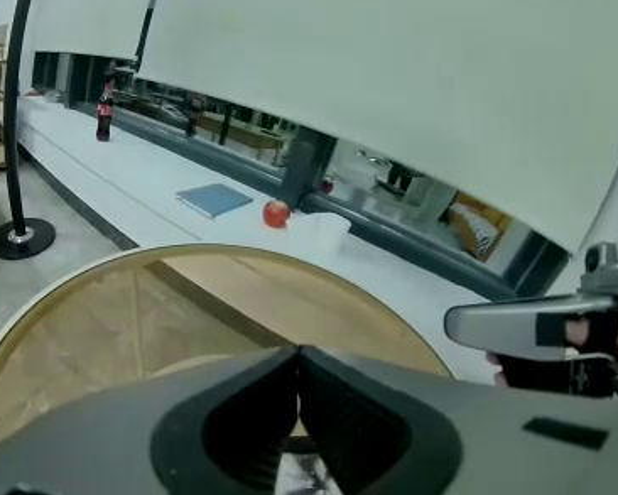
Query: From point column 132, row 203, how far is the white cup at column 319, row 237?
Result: 0.646 meters.
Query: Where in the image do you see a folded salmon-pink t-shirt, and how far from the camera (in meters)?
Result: I don't see the folded salmon-pink t-shirt anywhere in the frame.
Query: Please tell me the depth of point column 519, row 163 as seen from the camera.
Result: 0.545 meters.
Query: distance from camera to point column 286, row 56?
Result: 0.623 meters.
